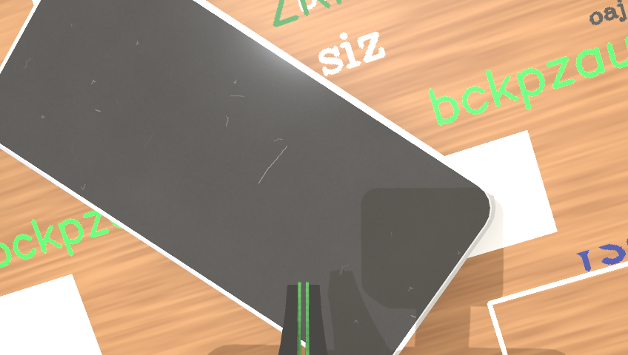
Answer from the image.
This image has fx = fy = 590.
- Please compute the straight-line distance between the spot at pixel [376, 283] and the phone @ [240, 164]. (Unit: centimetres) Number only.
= 5.5
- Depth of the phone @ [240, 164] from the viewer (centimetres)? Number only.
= 17.6
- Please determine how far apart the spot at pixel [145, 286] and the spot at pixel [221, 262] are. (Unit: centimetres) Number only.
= 3.1
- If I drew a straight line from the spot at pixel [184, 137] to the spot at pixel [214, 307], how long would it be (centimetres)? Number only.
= 5.6
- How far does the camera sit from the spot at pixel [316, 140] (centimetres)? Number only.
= 17.4
